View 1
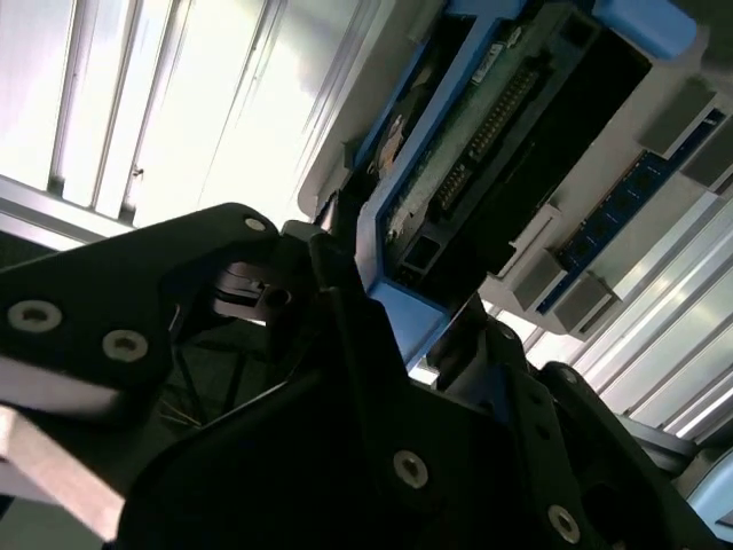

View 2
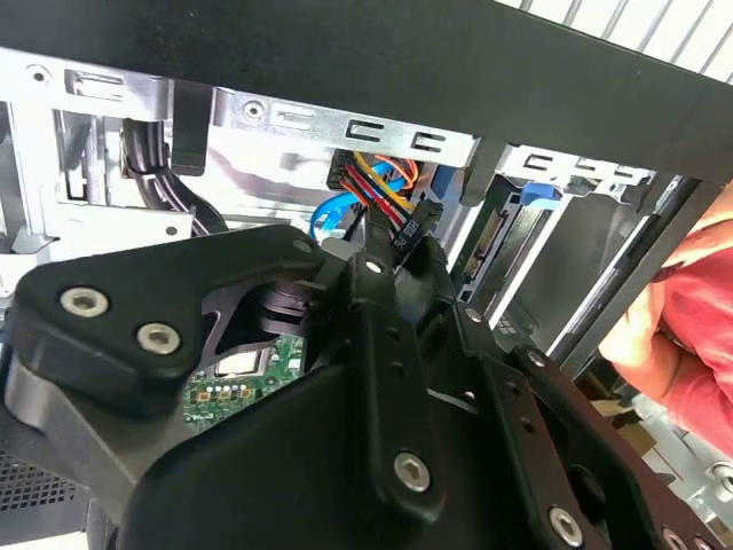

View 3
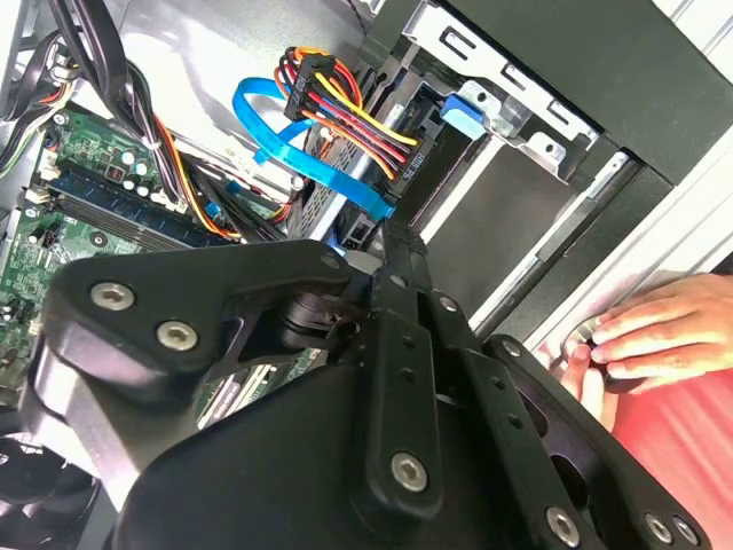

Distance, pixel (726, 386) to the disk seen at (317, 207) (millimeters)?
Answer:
461
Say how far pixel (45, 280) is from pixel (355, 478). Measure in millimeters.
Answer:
364
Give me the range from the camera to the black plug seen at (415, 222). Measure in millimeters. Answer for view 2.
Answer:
160
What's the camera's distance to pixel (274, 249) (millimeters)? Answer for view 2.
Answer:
109
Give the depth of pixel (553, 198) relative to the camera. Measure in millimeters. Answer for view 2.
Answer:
188
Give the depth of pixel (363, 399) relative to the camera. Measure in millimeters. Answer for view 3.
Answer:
79
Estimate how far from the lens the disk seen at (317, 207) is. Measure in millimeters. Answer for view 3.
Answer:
215
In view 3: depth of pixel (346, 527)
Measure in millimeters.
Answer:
61
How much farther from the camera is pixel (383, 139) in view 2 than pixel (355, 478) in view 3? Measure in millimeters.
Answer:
74
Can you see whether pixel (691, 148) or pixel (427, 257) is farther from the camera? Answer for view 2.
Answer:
pixel (691, 148)
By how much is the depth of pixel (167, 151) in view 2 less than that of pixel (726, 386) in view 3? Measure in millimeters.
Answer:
288
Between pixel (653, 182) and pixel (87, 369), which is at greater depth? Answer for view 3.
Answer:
pixel (653, 182)
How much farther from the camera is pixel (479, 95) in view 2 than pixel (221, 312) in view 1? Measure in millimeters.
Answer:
27
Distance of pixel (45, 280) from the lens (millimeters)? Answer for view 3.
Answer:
338
